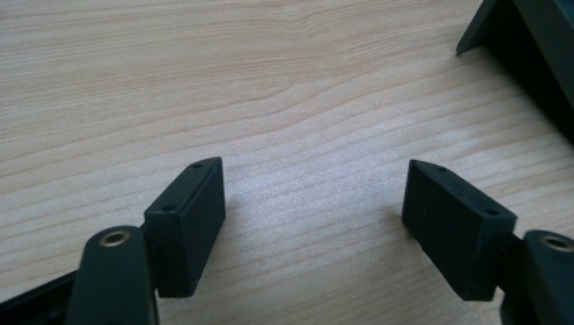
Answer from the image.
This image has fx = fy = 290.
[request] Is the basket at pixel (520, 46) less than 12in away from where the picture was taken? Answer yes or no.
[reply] Yes
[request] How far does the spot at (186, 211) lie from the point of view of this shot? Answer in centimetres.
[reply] About 6.4cm
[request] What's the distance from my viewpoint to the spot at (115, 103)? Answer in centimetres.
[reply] About 13.2cm
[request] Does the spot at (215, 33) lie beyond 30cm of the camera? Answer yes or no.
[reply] No
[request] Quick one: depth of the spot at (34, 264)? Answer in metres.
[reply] About 0.098m
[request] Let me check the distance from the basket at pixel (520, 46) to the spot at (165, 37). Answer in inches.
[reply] About 7.4in
